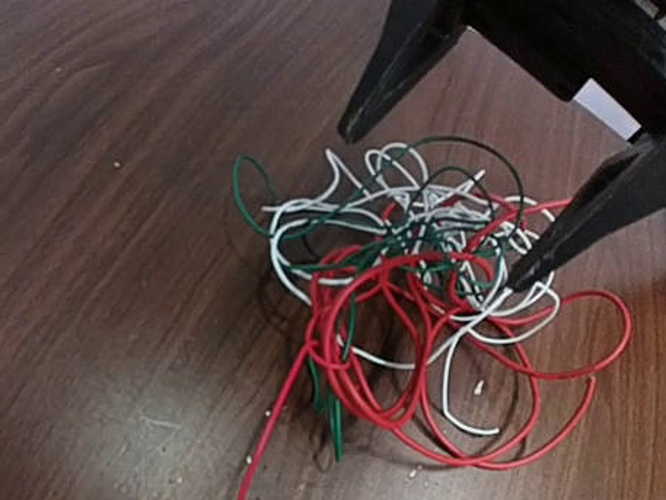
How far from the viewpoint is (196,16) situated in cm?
32.6

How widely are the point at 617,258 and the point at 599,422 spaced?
0.476 ft

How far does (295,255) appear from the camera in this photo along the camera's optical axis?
24.5 centimetres

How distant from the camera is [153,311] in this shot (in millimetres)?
206

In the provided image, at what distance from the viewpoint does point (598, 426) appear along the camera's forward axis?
25.7cm

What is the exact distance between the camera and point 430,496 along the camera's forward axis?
0.20m

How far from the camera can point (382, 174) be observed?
0.974 ft

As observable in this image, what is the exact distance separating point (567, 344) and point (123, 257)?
259 mm

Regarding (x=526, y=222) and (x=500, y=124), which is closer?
(x=526, y=222)

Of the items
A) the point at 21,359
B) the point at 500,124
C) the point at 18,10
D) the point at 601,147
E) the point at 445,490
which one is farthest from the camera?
the point at 601,147

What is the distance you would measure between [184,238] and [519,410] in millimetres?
197

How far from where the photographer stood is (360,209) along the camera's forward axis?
0.27 meters

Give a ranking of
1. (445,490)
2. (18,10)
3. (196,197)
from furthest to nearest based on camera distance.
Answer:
(18,10) > (196,197) > (445,490)

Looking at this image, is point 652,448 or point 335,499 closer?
point 335,499

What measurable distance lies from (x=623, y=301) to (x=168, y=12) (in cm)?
39.7

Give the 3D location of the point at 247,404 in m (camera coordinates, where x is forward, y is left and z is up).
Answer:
(0.199, 0.036, -0.065)

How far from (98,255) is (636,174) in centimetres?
21.5

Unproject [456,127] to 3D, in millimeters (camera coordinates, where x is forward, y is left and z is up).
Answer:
(352, -92, 92)

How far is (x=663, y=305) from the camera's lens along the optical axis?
0.34 m

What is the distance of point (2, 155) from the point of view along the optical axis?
21.8 cm

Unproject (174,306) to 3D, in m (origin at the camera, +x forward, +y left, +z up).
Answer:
(0.211, 0.071, -0.025)

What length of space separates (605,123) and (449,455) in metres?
0.42

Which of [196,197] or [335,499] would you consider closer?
[335,499]
